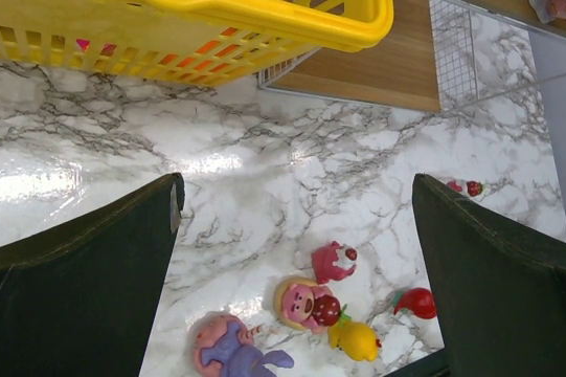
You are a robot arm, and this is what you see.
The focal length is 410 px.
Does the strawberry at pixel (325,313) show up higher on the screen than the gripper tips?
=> no
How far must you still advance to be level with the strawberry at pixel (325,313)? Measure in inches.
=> 1.7
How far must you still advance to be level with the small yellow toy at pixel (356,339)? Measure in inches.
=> 1.0
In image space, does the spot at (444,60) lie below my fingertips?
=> no
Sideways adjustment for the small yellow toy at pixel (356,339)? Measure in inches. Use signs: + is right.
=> +2.0
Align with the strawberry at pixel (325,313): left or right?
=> right
